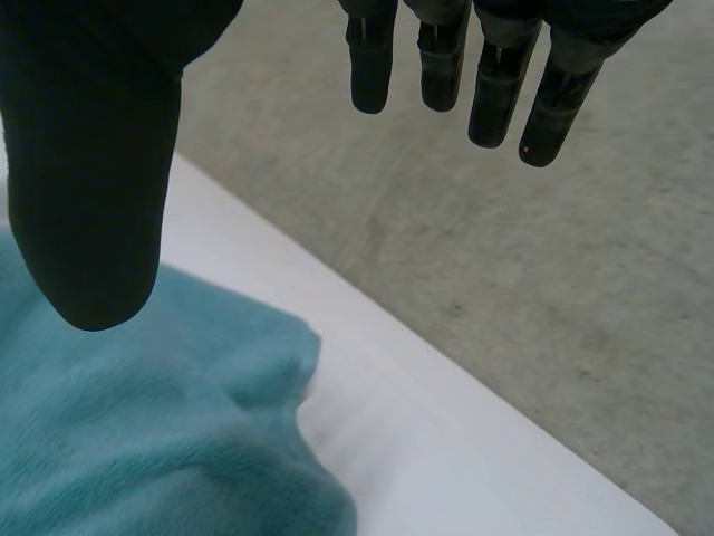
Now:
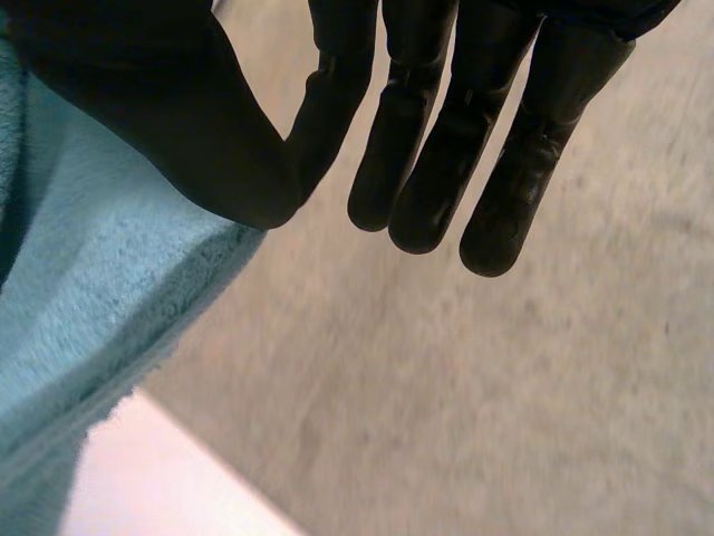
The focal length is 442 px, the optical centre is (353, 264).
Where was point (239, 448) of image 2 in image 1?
[317, 238]
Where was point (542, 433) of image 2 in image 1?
[576, 224]
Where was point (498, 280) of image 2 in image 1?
hidden
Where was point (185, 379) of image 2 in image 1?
[266, 183]
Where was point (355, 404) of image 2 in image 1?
[415, 202]
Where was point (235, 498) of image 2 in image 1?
[319, 273]
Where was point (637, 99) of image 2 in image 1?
out of view
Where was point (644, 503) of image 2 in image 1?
[649, 275]
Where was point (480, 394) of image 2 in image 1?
[526, 192]
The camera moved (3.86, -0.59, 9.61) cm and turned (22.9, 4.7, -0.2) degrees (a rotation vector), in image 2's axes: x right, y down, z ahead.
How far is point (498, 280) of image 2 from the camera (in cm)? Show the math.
Match in image 1: hidden, so can't triangulate
Depth ≈ 56.6 cm
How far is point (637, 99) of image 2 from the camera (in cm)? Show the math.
Match in image 1: out of view, so can't triangulate
Depth ≈ 55.3 cm
